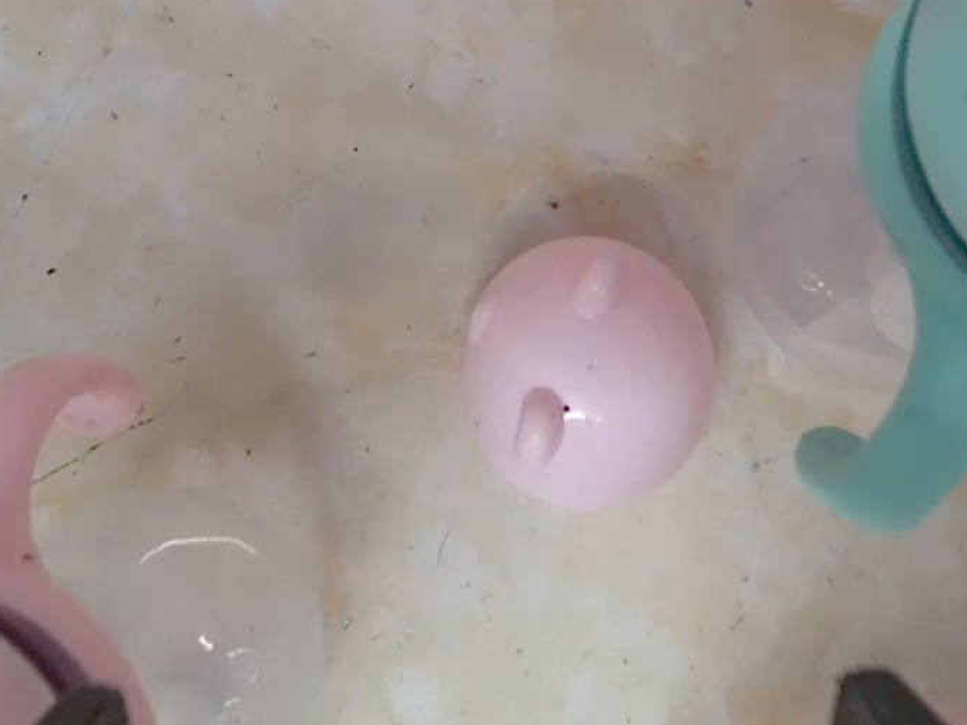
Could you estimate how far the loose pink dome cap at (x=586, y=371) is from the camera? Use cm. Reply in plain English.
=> The camera is separated from the loose pink dome cap at (x=586, y=371) by 22.2 cm.
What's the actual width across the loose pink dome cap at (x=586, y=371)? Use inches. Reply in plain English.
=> From the image, the width of the loose pink dome cap at (x=586, y=371) is estimated at 2.4 in.
